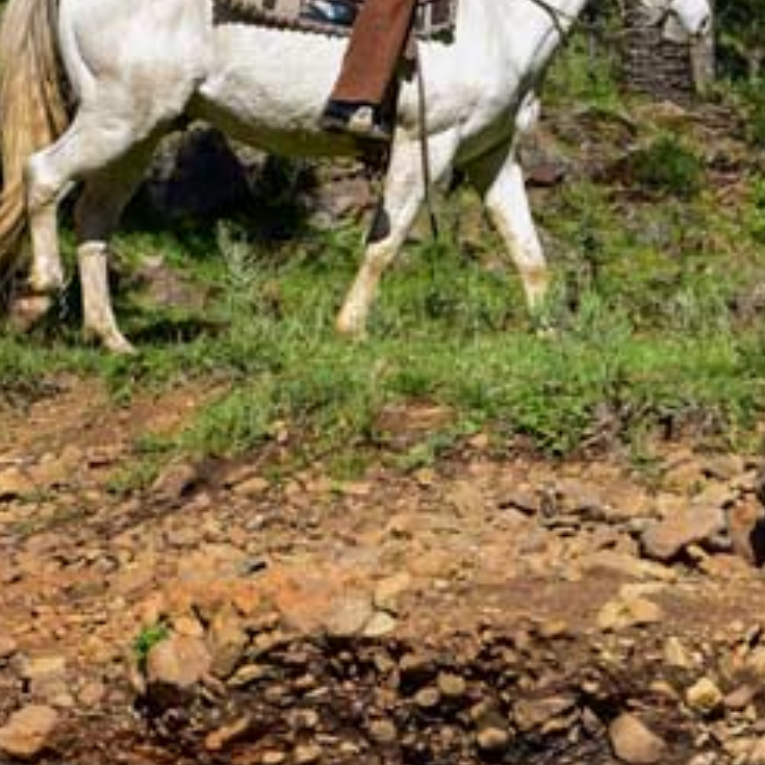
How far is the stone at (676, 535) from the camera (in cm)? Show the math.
Edges: (637, 550), (726, 511)
Physical size: about 32.0 cm
Size in the image = sqrt((726 - 637)^2 + (550 - 511)^2) = 97 px
Focal length: about 2710 px
Distance from the camera = focal length * physical size / size in the image = 2710 * 32.0 / 97 = 894.0 cm
